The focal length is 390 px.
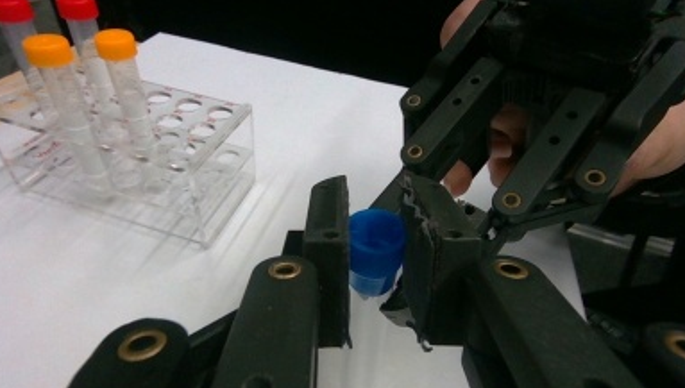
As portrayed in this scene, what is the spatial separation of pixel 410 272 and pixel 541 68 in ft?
0.302

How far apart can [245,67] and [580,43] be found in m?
0.408

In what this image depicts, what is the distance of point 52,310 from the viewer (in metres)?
0.222

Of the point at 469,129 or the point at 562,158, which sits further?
the point at 469,129

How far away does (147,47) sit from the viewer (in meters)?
0.478

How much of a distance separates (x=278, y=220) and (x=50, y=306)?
148mm

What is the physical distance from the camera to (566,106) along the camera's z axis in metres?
0.125

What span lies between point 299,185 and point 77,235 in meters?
0.163

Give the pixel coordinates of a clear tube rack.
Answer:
[183, 161]

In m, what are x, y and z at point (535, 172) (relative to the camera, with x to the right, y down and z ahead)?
(0.058, -0.006, 0.117)

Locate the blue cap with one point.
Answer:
(374, 245)

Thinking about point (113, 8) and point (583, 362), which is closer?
point (583, 362)

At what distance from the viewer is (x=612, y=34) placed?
125mm

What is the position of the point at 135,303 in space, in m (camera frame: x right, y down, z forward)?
(-0.125, 0.066, 0.231)

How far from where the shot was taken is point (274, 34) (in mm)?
1008

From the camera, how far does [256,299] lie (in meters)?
0.063

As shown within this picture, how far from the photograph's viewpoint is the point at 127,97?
0.242m

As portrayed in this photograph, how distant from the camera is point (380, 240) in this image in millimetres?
104

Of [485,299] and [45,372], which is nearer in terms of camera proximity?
[485,299]
